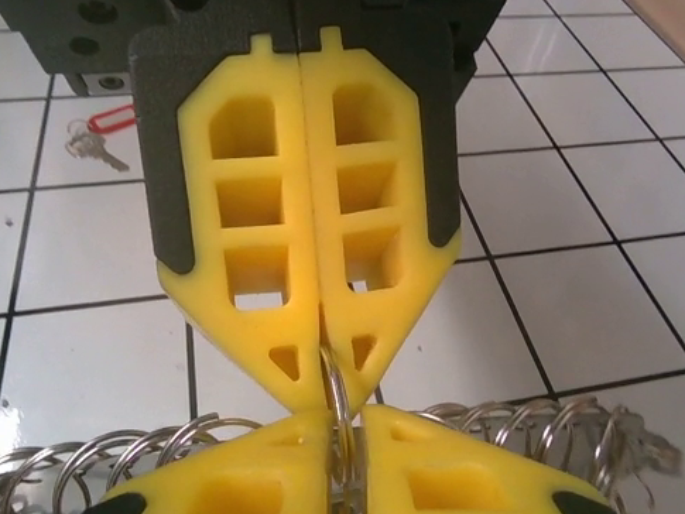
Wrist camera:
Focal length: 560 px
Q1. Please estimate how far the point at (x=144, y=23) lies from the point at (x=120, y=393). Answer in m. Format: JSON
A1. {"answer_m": 0.241}

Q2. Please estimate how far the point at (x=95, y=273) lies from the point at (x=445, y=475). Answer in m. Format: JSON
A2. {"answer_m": 0.317}

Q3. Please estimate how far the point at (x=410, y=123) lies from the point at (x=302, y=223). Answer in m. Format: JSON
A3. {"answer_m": 0.025}

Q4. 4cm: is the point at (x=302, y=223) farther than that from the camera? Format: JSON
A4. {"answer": true}

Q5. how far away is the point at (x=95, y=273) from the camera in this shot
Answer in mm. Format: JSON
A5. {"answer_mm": 342}

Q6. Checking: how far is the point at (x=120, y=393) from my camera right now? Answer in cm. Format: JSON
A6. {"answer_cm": 30.0}

